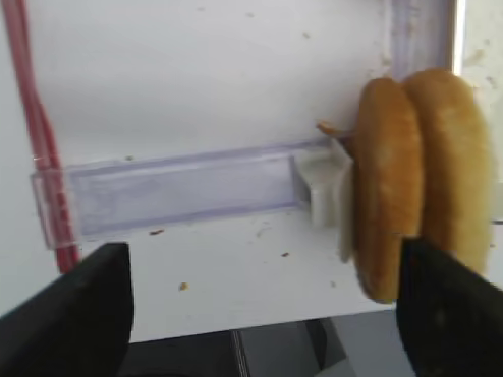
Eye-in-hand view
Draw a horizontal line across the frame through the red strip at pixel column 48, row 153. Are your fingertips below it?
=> Yes.
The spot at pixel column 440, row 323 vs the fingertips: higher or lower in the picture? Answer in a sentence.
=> In the picture, the spot at pixel column 440, row 323 appears lower than the fingertips.
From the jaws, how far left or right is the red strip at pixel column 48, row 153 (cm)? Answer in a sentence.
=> Measured sideways from the fingers, the position of the red strip at pixel column 48, row 153 is 10.0 cm to the left.
